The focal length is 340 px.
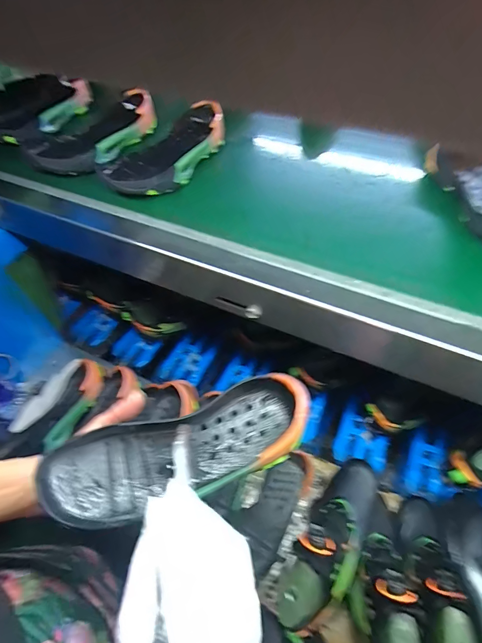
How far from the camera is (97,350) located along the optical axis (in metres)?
0.939

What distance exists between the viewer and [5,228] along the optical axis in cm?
60.1

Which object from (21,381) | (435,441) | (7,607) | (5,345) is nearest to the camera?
(7,607)

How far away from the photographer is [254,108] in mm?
565

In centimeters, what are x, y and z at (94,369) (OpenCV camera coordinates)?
(-28.3, 9.2, 64.9)

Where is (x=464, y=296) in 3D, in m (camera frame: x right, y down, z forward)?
(0.291, -0.033, 0.438)

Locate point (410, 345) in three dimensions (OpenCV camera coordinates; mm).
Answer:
(292, 41, 581)

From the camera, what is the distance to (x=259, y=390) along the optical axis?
0.340 meters

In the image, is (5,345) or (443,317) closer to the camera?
(443,317)

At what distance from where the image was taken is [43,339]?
32.59 inches

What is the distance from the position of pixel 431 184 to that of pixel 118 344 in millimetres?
729

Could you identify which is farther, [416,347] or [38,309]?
[38,309]

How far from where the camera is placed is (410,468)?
654mm

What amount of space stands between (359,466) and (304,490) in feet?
0.395

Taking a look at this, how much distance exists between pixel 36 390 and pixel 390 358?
73.1cm

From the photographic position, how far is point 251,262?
408mm

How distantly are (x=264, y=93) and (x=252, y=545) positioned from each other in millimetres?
719

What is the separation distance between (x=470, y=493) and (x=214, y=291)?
578 mm

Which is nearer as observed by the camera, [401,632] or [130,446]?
[130,446]

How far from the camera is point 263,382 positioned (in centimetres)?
33.9

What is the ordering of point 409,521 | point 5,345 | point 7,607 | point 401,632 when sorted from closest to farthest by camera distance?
point 7,607 → point 401,632 → point 409,521 → point 5,345

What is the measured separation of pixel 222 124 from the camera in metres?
0.544

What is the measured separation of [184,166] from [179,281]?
18.4cm
